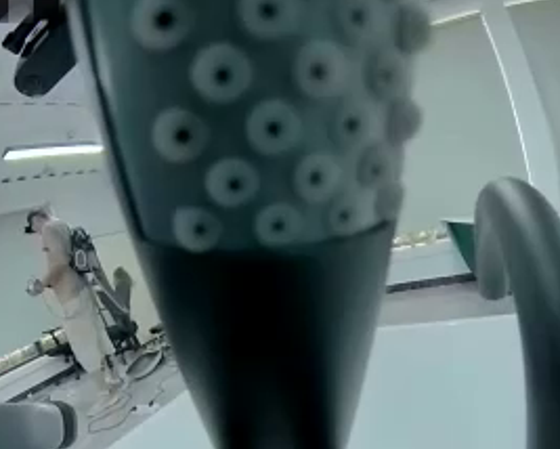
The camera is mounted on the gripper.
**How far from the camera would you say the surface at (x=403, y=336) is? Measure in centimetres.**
83.9

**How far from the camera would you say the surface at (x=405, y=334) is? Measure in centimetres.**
83.6

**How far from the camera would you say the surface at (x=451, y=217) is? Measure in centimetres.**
331.2

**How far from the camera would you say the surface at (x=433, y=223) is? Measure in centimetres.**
342.4

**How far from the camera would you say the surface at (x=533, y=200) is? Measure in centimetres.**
15.1

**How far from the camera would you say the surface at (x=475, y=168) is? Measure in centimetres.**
315.1

